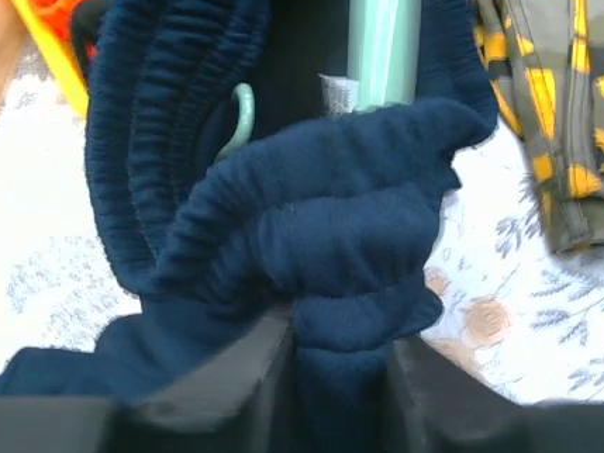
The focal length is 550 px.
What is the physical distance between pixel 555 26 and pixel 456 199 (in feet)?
0.45

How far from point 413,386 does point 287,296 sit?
0.146ft

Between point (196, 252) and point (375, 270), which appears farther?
point (196, 252)

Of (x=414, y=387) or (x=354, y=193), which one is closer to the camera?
(x=414, y=387)

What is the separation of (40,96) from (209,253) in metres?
0.36

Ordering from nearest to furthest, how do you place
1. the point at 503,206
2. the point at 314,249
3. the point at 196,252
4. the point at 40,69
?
the point at 314,249
the point at 196,252
the point at 503,206
the point at 40,69

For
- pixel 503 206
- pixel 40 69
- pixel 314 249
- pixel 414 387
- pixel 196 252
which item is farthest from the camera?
pixel 40 69

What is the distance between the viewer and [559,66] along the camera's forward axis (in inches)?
13.82

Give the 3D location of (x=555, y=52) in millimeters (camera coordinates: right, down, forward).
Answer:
(167, -115, 355)

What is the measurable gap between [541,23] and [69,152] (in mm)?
340

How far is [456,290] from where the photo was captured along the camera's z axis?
328mm

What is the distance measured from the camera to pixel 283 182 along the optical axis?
11.3 cm

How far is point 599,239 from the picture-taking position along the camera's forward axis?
1.003 ft

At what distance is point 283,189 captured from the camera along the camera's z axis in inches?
4.45

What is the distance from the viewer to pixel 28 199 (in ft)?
1.28

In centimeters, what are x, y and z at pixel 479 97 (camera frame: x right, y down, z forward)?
(4.7, -3.4, 14.4)

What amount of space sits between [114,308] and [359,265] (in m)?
0.27

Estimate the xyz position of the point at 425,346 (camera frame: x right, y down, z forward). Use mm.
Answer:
(23, 23, 103)

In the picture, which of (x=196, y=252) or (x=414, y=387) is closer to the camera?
(x=414, y=387)

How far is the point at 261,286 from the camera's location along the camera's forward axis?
128 mm

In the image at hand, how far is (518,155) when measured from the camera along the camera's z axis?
365mm

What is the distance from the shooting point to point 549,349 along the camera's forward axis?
0.31 meters

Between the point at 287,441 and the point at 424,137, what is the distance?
0.07 m
